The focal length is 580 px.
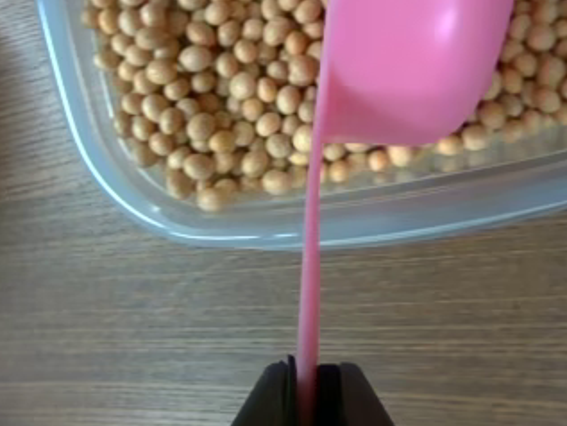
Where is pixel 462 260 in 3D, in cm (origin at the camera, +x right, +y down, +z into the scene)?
(6.2, 1.6, 19.7)

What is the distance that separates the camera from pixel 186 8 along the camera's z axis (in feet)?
0.47

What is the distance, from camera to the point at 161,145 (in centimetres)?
14.8

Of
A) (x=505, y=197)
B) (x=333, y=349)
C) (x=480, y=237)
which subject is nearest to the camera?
(x=505, y=197)

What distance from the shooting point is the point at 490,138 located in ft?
0.47

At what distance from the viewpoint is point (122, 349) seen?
25.2cm

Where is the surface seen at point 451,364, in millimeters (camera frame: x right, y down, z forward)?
(60, 53, 206)

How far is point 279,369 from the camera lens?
90 millimetres

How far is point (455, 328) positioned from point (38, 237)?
175 mm

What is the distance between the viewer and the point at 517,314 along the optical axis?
7.67 inches

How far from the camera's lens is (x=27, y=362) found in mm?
271

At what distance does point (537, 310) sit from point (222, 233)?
0.380ft

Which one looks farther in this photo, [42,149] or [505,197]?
[42,149]

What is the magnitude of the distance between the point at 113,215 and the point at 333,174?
0.412ft

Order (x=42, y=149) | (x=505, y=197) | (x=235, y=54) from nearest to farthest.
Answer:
1. (x=505, y=197)
2. (x=235, y=54)
3. (x=42, y=149)

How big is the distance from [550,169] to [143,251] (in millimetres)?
166

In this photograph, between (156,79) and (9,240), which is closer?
(156,79)

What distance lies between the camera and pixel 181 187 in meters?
0.15

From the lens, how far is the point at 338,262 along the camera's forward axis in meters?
0.21

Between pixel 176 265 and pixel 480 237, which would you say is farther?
pixel 176 265

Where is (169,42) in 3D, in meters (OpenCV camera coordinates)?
(-0.029, -0.043, 0.145)

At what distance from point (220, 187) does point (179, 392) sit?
13.1 cm

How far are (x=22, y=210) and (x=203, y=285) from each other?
88mm
